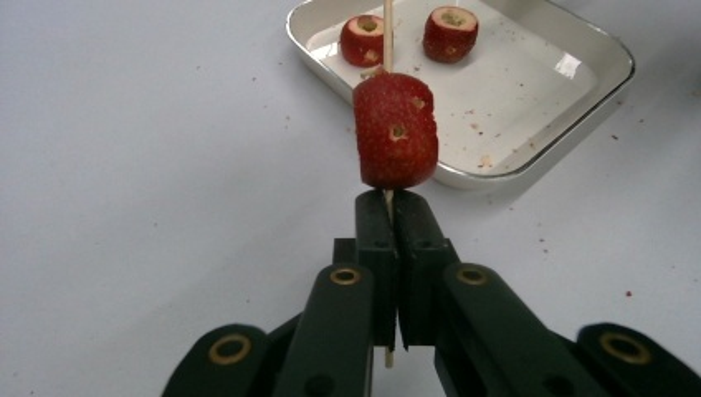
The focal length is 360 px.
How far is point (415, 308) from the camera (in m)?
0.075
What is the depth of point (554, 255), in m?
0.148
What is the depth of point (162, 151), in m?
0.164
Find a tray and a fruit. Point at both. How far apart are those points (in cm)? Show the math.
Tray: at (526, 95), depth ≈ 19.5 cm
Fruit: at (392, 98), depth ≈ 8.7 cm
Offset across the image ≈ 9.2 cm
Depth offset = 19.5 - 8.7 = 10.8 cm
Total distance = √(offset across the image² + depth offset²) = √(9.2² + 10.8²) = 14.2 cm
